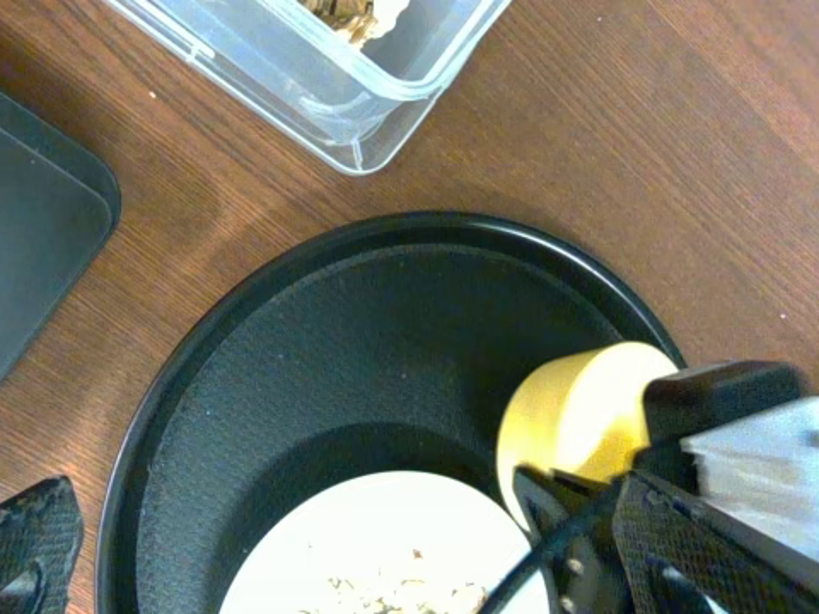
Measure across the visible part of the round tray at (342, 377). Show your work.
Physical size ≈ 30.5 cm
Edges: (110, 486), (623, 284)
Size in pixels = √((623 - 110)² + (486 - 284)²) = 551 px
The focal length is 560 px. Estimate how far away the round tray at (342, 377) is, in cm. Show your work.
Distance from the camera = focal length × physical size / size in pixels = 560 × 30.5 / 551 = 31.0 cm
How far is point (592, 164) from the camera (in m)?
0.36
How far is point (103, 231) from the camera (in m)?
0.28
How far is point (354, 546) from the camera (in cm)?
29.5
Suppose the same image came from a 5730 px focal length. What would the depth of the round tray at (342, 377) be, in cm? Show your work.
Distance from the camera = focal length × physical size / size in pixels = 5730 × 30.5 / 551 = 317.2 cm
